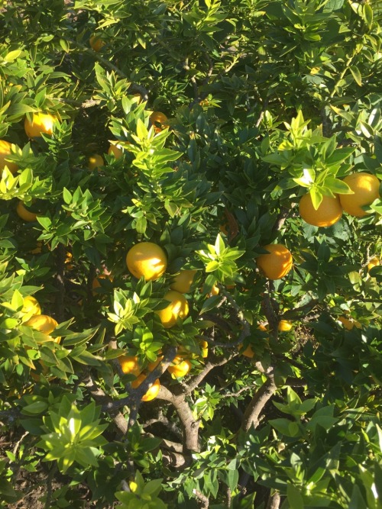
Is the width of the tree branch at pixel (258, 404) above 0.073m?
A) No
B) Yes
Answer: A) No
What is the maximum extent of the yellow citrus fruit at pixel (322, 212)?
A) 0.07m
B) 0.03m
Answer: A) 0.07m
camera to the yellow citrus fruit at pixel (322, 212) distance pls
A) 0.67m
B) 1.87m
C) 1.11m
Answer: C) 1.11m
